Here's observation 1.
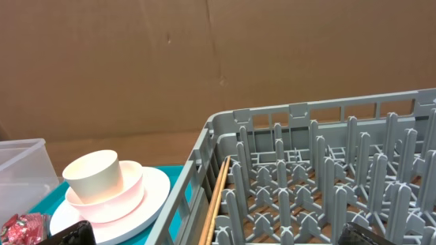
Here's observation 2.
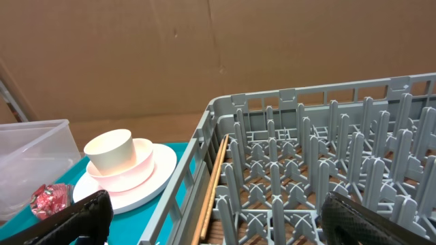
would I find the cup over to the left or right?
left

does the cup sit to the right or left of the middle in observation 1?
left

